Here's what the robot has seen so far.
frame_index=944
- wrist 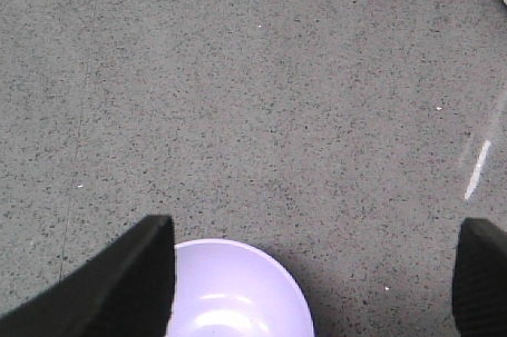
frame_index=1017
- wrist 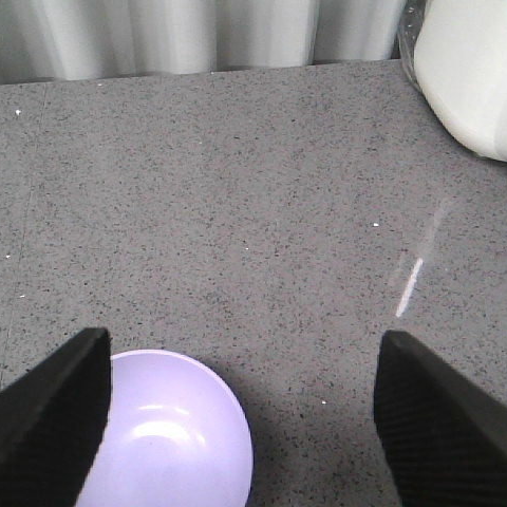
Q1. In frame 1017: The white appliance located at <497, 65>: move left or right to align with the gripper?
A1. left

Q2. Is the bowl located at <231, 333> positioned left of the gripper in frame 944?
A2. Yes.

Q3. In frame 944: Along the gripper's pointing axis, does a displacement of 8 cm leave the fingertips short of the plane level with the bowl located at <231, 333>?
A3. Yes.

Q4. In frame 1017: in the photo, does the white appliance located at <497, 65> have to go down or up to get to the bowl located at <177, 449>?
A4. down

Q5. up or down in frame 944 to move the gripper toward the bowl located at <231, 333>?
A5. down

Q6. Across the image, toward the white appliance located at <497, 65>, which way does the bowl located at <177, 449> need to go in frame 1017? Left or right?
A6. right

